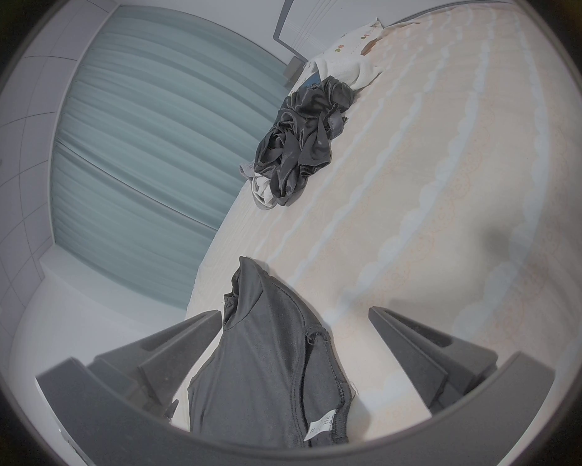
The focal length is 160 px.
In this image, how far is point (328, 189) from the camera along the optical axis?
22.8cm

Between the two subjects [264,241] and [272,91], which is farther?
[272,91]

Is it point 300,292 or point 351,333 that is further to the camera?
point 300,292

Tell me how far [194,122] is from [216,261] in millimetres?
1212

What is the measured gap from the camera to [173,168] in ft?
3.90

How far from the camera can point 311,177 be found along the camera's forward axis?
0.946 feet

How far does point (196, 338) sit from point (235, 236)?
0.55m

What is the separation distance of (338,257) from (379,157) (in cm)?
13.0

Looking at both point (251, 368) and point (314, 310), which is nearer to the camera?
point (314, 310)

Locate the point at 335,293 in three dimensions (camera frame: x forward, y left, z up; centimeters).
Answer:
(14.5, -4.3, -5.8)

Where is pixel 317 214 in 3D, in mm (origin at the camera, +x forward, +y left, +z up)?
(225, -38, 26)

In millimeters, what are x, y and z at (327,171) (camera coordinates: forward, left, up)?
(251, -60, 100)

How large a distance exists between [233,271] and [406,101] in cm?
51.6

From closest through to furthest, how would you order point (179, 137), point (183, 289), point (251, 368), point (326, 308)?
point (326, 308)
point (251, 368)
point (179, 137)
point (183, 289)

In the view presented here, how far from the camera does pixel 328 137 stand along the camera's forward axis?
29.4cm

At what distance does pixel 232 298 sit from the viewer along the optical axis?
0.31 metres

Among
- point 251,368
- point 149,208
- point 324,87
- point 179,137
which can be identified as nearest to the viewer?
point 251,368

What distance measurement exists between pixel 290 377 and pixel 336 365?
5.8cm

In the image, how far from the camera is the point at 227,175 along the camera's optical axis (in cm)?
136.2

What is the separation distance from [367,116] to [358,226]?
0.692ft

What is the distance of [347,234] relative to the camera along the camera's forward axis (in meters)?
0.17

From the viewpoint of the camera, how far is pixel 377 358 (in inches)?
3.47

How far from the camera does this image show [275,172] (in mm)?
308
